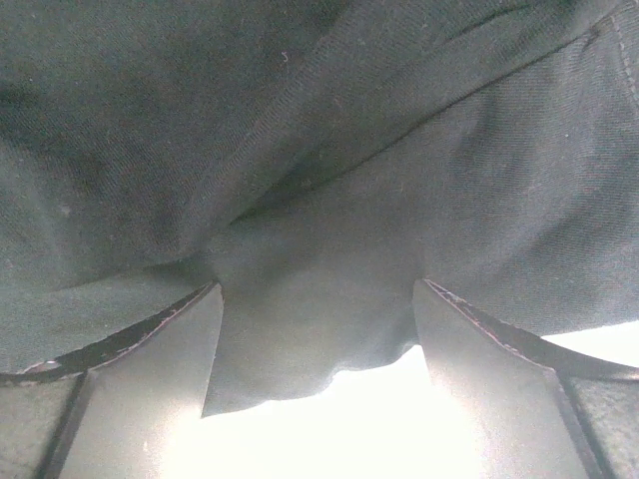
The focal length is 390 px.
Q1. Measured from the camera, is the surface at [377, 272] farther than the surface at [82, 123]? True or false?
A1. True.

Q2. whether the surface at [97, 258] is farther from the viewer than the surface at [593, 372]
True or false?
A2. True.

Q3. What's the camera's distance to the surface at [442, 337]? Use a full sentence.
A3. The surface at [442, 337] sits 114 millimetres from the camera.

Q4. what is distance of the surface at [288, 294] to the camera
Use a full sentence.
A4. The surface at [288, 294] has a depth from the camera of 142 millimetres.

